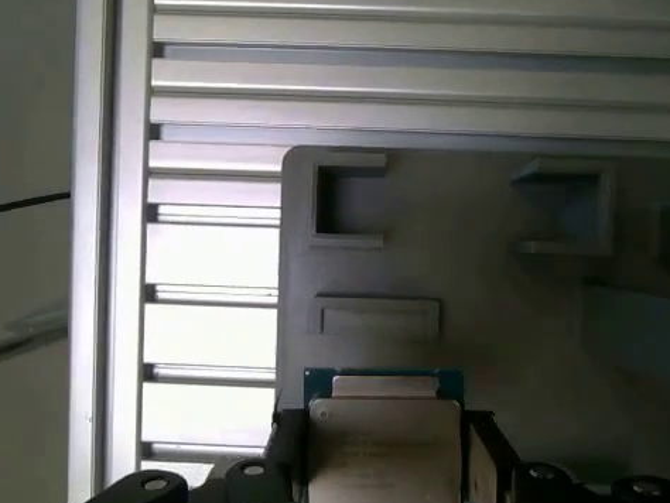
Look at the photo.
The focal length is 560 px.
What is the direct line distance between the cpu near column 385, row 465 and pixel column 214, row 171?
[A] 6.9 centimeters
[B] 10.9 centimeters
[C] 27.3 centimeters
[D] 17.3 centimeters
D

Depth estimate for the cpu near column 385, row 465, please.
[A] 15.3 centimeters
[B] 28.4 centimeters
A

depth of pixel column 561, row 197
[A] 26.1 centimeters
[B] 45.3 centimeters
A

